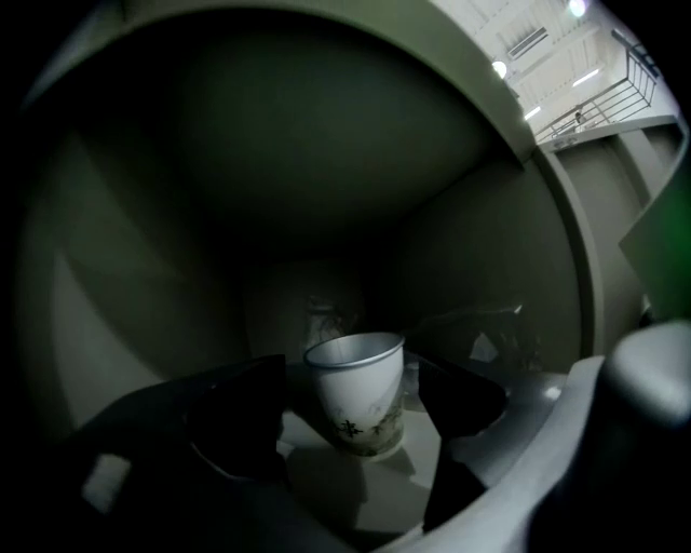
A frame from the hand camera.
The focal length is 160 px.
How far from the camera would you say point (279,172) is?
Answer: ~86 mm.
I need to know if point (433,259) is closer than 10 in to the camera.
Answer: Yep.
